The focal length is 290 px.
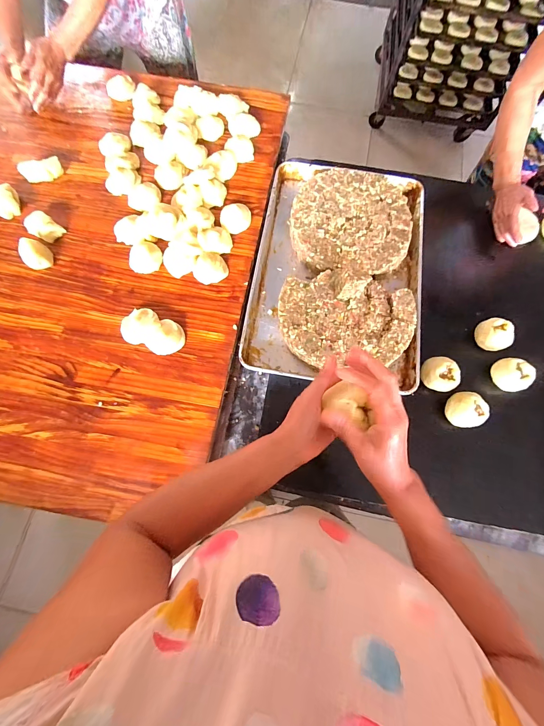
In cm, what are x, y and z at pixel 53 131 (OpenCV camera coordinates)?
(-65.2, -69.0, 85.1)

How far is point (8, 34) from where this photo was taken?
85.1 cm

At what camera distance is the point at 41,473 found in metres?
0.57

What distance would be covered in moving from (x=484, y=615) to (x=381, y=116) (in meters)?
2.34

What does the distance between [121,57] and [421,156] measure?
1.68 m

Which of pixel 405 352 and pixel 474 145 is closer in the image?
pixel 405 352

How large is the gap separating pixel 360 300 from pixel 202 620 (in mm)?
626

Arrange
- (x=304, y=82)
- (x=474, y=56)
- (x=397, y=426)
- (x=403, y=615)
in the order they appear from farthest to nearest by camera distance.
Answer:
(x=304, y=82) → (x=474, y=56) → (x=397, y=426) → (x=403, y=615)

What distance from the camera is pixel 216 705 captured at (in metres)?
0.16

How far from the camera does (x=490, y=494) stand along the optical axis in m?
0.67

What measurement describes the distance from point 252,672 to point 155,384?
0.54m

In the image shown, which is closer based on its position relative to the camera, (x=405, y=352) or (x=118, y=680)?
(x=118, y=680)

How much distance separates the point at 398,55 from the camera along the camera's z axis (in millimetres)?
1485

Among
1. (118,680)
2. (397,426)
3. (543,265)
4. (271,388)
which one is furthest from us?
(543,265)

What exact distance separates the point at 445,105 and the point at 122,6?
68.24 inches

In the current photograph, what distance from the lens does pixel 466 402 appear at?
0.62 m

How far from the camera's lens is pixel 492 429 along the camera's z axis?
2.273 ft

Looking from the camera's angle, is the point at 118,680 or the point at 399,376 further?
the point at 399,376

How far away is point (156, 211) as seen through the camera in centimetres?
67.7

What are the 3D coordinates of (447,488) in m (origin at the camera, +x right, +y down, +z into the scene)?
(0.407, 0.290, 0.661)

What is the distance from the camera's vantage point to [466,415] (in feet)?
2.03

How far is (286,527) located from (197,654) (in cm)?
13.8

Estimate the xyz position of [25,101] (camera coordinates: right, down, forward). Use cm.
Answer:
(-72.6, -76.7, 83.9)
